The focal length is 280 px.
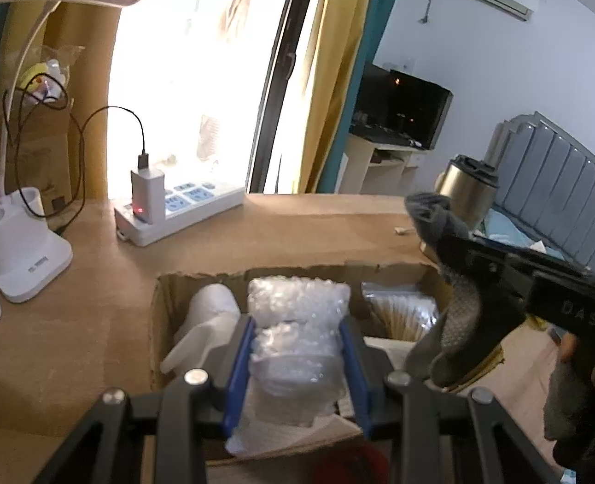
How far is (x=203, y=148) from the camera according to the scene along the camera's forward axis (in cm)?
163.0

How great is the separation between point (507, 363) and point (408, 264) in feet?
0.667

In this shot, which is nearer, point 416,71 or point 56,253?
point 56,253

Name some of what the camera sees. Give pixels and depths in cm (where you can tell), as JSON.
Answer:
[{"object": "open cardboard box", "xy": [168, 321], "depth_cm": 18.7}, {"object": "white desk lamp", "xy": [21, 252]}, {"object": "charger", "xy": [149, 196], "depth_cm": 27.6}]

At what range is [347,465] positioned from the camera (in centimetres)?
13.5

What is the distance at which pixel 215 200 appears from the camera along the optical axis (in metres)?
0.378

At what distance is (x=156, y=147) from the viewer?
152.0 cm

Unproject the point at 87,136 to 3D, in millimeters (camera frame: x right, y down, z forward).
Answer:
(-344, -178, 346)

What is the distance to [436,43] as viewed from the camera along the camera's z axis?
152.3 cm

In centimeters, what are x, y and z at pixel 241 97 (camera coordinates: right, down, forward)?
(-31.2, -80.8, 141.4)

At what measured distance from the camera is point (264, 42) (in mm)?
1212

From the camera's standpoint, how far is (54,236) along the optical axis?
246 millimetres

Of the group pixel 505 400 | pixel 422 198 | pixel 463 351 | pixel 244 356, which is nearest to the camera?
pixel 244 356

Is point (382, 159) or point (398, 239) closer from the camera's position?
point (398, 239)

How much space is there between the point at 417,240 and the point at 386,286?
9.70 inches

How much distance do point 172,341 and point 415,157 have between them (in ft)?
5.986

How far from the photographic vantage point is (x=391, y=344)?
0.183 metres

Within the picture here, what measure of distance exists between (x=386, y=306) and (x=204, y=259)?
202 mm
